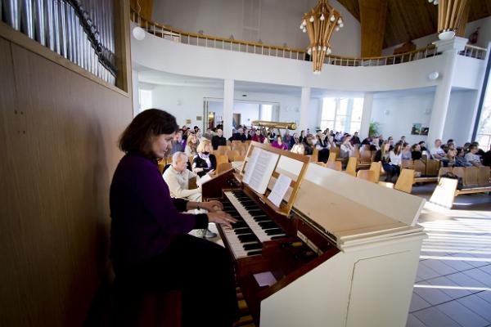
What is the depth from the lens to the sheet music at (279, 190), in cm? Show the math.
Edge pixels: (286, 175), (272, 203)
True size parallel to the image plane ≈ 22.7 cm
Size in the image = √((286 - 272)² + (203 - 175)²) = 31 px
Focal length ≈ 240 px
Depth = focal length · true size / size in the image = 240 · 22.7 / 31 = 175.7 cm
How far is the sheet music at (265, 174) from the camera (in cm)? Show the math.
Edge pixels: (268, 151), (255, 191)
True size parallel to the image plane ≈ 34.9 cm
Size in the image = √((268 - 255)² + (191 - 151)²) = 42 px
Depth = focal length · true size / size in the image = 240 · 34.9 / 42 = 199.4 cm
